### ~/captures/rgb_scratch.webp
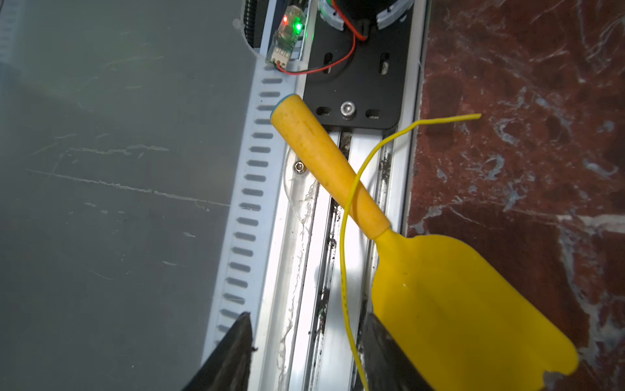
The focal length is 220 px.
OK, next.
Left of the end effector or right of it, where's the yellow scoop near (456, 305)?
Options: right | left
right

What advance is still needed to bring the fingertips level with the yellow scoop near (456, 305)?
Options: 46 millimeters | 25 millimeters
25 millimeters

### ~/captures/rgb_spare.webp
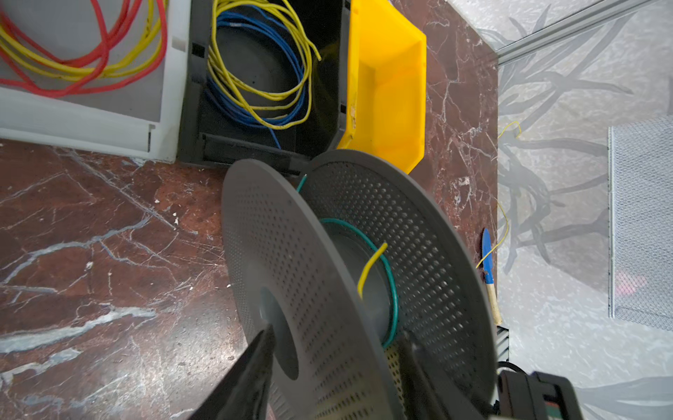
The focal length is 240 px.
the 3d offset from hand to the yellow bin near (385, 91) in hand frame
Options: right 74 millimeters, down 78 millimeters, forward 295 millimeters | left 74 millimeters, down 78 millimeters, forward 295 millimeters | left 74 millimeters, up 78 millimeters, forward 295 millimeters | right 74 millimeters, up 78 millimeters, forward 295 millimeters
right 74 millimeters, up 78 millimeters, forward 295 millimeters

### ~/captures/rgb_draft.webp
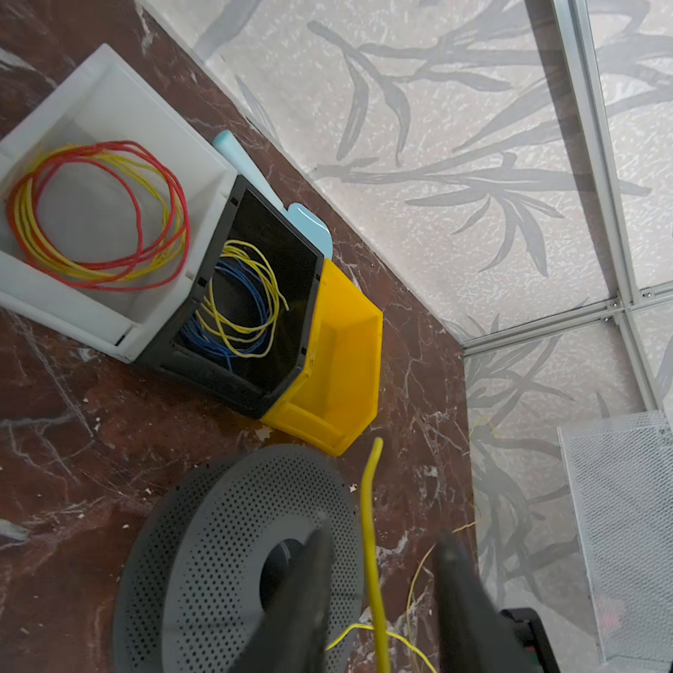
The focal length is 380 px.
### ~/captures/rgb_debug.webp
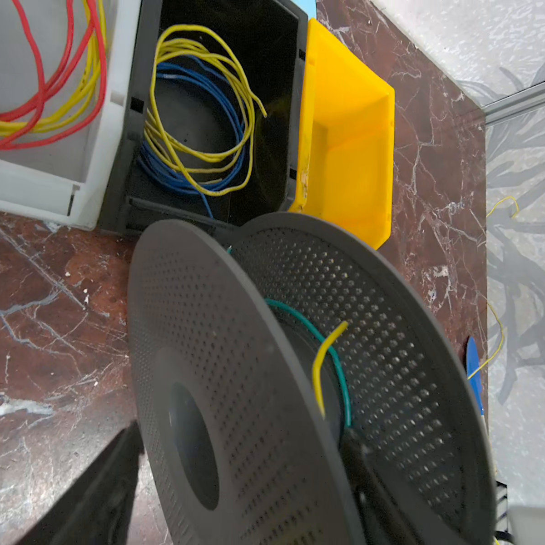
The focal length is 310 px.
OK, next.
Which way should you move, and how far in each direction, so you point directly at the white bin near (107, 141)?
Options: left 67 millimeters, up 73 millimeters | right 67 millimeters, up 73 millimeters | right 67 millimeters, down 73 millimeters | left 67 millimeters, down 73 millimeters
left 67 millimeters, up 73 millimeters

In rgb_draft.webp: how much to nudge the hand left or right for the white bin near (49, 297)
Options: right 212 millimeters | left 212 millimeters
left 212 millimeters

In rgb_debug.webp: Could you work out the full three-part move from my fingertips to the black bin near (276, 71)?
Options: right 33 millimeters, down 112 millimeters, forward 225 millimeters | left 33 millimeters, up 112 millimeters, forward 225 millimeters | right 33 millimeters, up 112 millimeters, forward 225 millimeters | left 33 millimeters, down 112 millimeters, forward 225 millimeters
right 33 millimeters, up 112 millimeters, forward 225 millimeters

